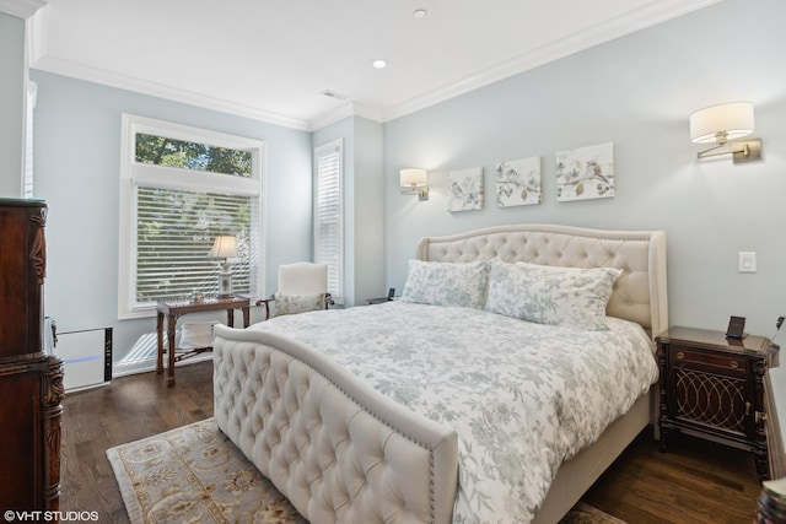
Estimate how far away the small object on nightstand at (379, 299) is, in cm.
430.3
